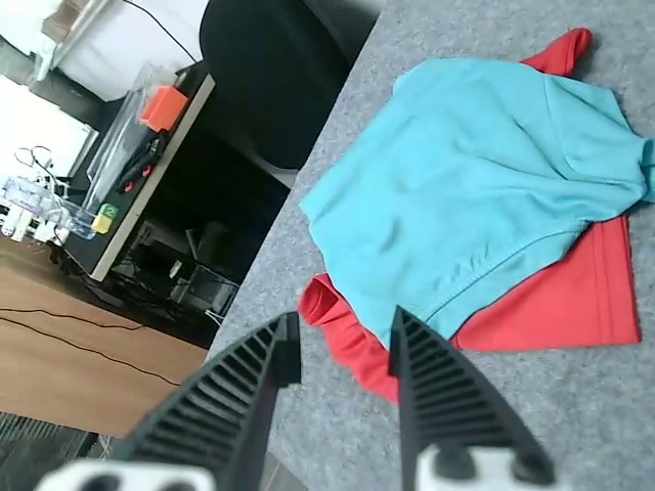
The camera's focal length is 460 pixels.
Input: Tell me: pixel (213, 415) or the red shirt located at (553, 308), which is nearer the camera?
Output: I'd say pixel (213, 415).
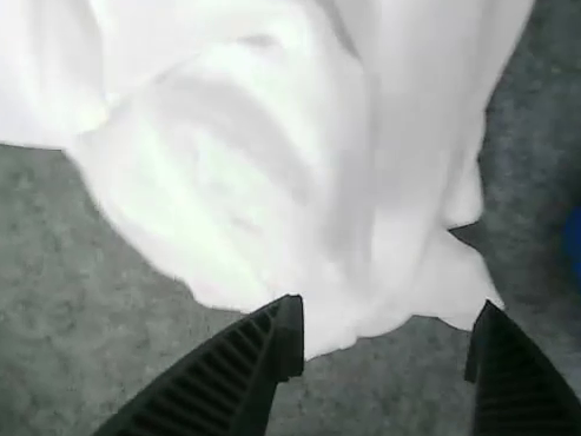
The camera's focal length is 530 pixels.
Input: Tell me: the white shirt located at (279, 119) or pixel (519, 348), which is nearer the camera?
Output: I'd say pixel (519, 348).
